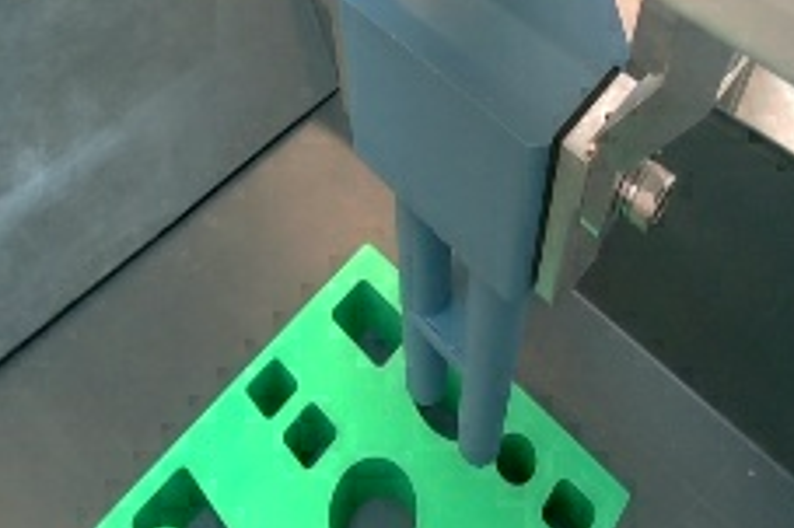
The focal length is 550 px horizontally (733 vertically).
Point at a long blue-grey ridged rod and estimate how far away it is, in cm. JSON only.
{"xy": [491, 323], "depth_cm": 16.7}
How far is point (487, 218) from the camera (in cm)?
12.8
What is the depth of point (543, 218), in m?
0.122
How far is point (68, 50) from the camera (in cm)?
45.3
